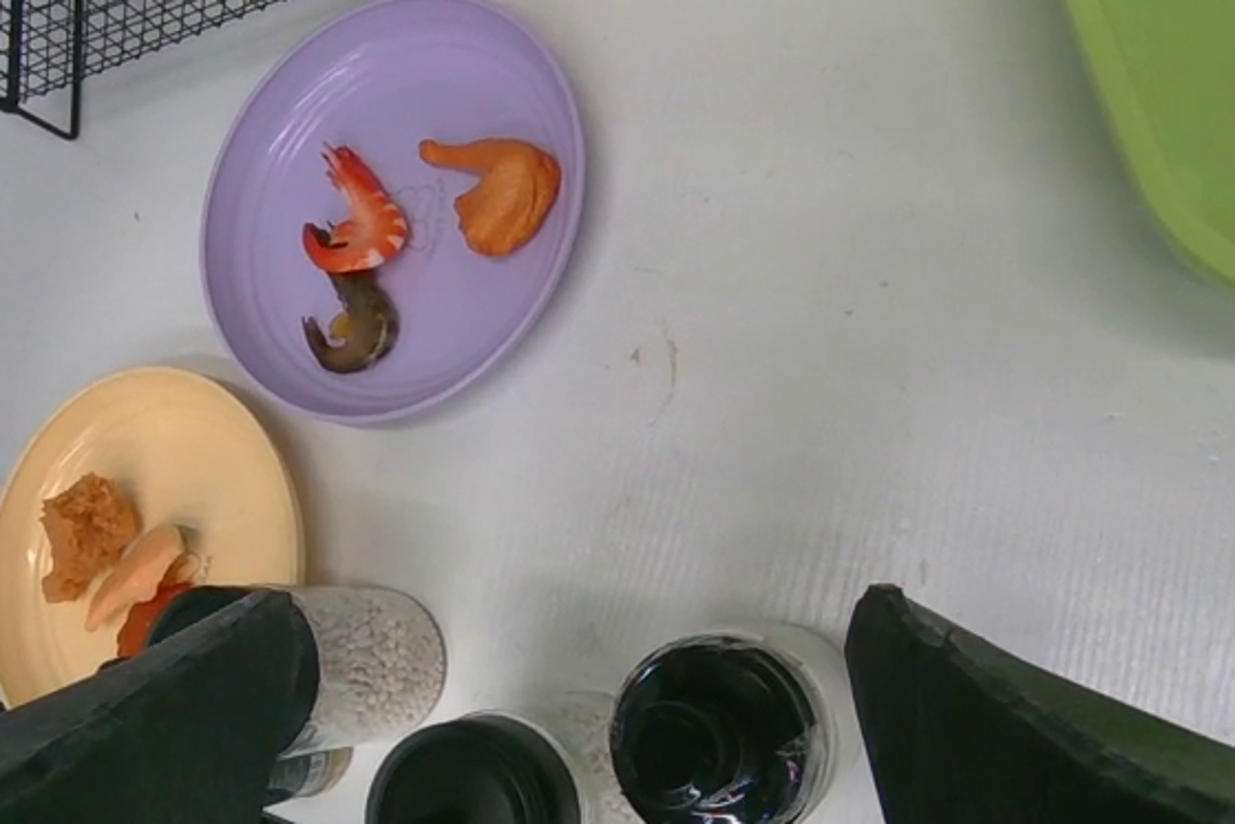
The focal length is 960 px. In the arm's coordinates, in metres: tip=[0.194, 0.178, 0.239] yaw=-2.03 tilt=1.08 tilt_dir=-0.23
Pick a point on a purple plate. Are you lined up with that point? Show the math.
Purple plate: at (425, 67)
Going straight down, the gripper lands at: (808, 626)
Gap right in the picture ≈ -0.164 m
Gap up in the picture ≈ 0.258 m
Picture right, in the arm's axes = (cos(yaw), sin(yaw)) = (cos(-2.03), sin(-2.03)) = (-0.443, -0.896)
Picture up, in the arm's axes = (-sin(yaw), cos(yaw)) = (0.896, -0.443)
Move = gap right * picture right + gap up * picture up = -0.164 * (-0.443, -0.896) + 0.258 * (0.896, -0.443) = (0.304, 0.033) m
Target = tip + move = (0.194, 0.178) + (0.304, 0.033) = (0.498, 0.211) m
Distance to move = sqrt(0.304^2 + 0.033^2) = 0.306 m
Lined up (within 0.02 m)? 0.306 >= 0.02, so no
